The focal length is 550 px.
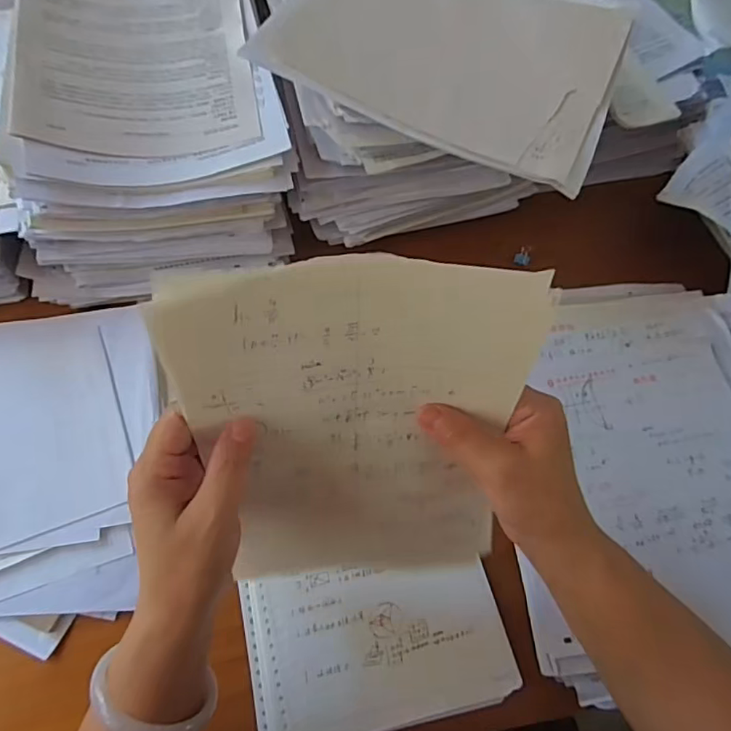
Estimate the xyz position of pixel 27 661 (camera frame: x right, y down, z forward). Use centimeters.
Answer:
(-26.1, 22.9, 39.9)

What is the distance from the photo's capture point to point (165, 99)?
503 mm

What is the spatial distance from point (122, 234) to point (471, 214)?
0.352 metres

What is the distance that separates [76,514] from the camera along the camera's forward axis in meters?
0.458

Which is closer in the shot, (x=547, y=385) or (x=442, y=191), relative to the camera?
(x=547, y=385)

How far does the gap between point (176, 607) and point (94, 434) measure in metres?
0.260

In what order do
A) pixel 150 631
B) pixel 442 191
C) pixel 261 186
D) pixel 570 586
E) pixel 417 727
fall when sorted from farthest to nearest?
1. pixel 442 191
2. pixel 261 186
3. pixel 417 727
4. pixel 570 586
5. pixel 150 631

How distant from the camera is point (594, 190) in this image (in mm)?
673

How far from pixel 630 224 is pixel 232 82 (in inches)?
17.89

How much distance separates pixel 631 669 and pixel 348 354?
0.253 meters

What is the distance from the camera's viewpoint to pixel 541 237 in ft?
2.324

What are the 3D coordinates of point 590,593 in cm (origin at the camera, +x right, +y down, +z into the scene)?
(13.2, 13.5, 31.7)

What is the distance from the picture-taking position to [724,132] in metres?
0.580

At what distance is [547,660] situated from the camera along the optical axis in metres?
0.418

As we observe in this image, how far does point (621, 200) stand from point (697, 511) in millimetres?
372

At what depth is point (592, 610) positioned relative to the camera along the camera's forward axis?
32.2 centimetres

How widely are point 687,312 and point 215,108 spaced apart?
479 millimetres

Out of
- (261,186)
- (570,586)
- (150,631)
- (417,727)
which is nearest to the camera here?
(150,631)

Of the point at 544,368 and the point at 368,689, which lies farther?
the point at 544,368

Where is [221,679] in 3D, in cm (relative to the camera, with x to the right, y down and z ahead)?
(-11.1, 24.3, 40.3)

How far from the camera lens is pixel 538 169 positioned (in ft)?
1.469

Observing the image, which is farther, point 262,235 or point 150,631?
point 262,235

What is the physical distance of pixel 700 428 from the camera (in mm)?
478
